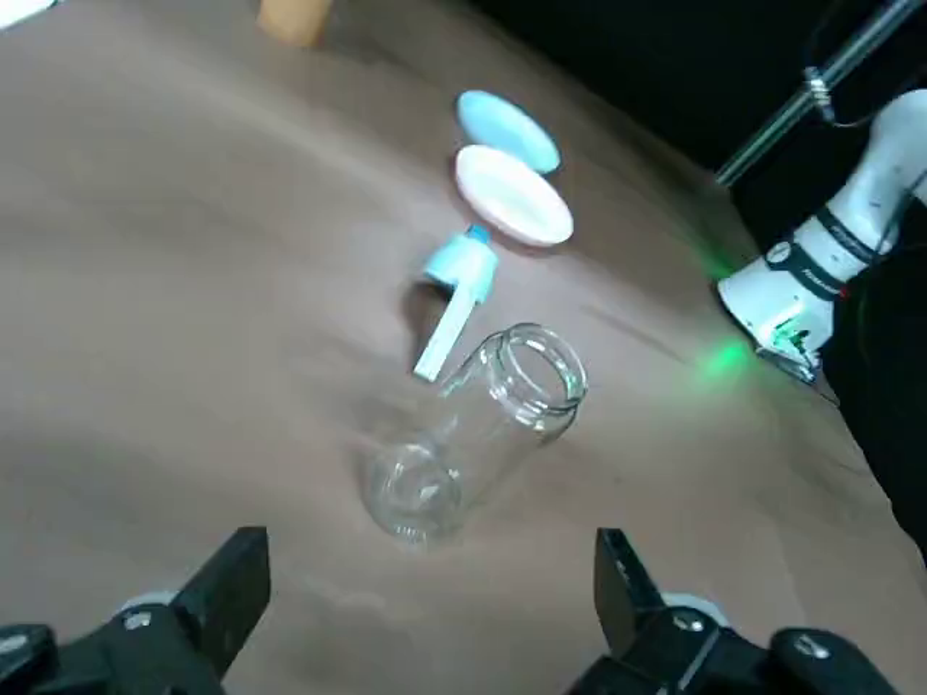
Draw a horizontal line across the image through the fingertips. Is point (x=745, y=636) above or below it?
below
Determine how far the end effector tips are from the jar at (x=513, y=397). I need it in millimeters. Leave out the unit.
154
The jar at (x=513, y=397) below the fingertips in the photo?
no
